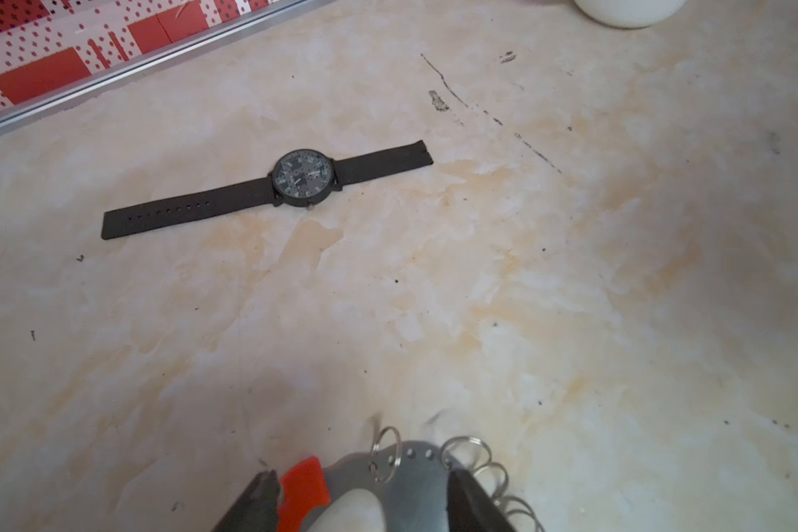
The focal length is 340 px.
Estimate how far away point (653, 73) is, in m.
0.265
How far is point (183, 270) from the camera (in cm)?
20.8
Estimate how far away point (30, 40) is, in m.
0.278
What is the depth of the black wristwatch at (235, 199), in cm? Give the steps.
Actual span ≈ 18.9 cm
Opposite edges: (125, 236), (397, 147)
Span in the image = √((397 − 125)² + (236 − 147)²) = 286 px
Depth = focal length × actual span ÷ span in the image = 340 × 18.9 ÷ 286 = 22.5 cm
